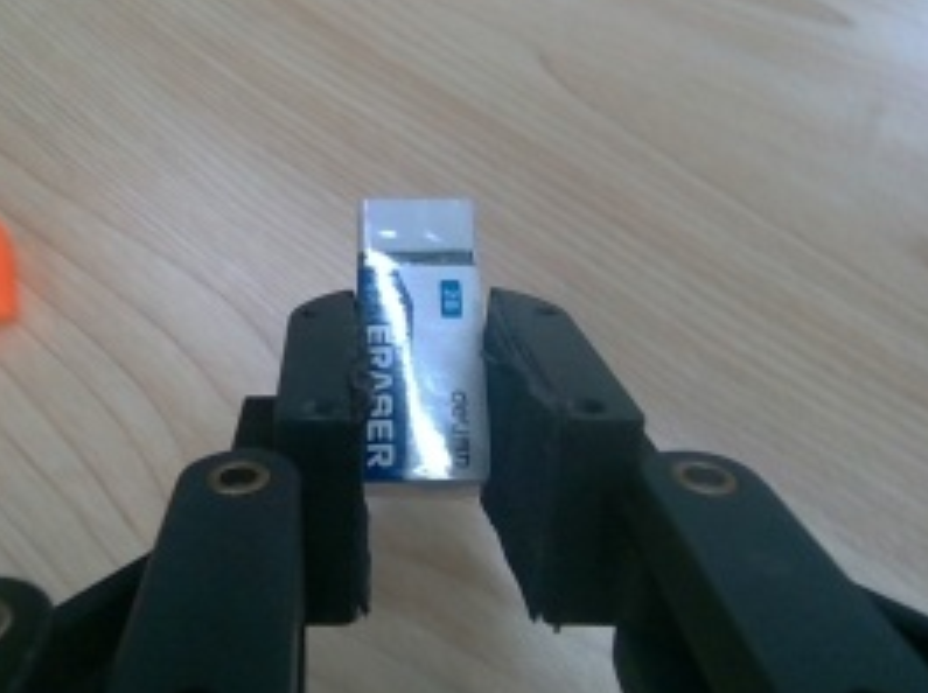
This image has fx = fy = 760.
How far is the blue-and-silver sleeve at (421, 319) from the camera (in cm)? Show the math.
Physical span ≈ 3.4 cm
Endpoints: (419, 199), (426, 483)
Span in the image = √((426 − 419)² + (483 − 199)²) = 284 px
Depth = focal length × physical span / span in the image = 760 × 3.4 / 284 = 9.1 cm
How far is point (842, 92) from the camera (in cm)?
17.5
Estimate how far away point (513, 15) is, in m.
0.197
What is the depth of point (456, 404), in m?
0.088
